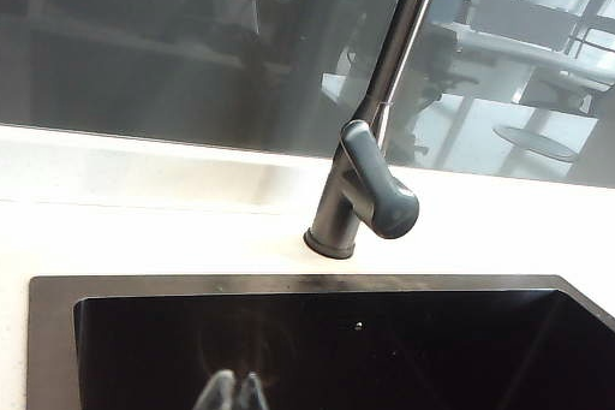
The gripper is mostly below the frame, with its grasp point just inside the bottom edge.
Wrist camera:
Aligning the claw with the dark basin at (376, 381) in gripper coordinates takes 8 cm right and 31 cm down.
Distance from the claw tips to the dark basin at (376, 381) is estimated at 43 cm.
